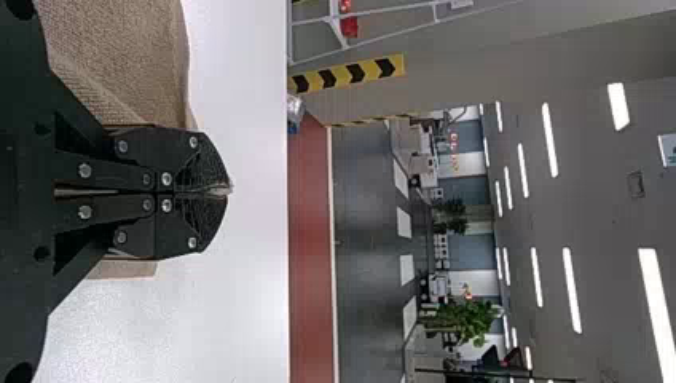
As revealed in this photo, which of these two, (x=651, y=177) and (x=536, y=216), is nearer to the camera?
(x=651, y=177)

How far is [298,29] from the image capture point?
232.2cm

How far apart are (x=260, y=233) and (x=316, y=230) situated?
7.892ft

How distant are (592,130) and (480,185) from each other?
28.273 ft

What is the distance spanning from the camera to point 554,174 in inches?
223.73

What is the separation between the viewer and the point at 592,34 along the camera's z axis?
1.83 meters

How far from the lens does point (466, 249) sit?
12898 mm

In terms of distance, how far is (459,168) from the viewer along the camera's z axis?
11.69 meters

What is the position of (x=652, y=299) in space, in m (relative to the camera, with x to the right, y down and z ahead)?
(2.781, 0.980, 3.086)

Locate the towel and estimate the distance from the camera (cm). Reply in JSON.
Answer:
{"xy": [126, 56], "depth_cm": 21.2}

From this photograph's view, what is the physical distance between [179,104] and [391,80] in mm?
2112

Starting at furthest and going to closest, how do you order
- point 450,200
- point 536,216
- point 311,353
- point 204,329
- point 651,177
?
point 450,200, point 536,216, point 651,177, point 311,353, point 204,329

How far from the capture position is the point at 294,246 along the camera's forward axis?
2.36m

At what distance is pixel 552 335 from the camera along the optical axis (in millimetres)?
6648

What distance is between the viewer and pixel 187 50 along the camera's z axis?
26.8 centimetres

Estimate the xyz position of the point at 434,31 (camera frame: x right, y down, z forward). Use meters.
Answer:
(0.535, -0.932, 2.020)

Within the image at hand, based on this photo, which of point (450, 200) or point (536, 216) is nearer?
point (536, 216)

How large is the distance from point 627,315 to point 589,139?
2041 millimetres
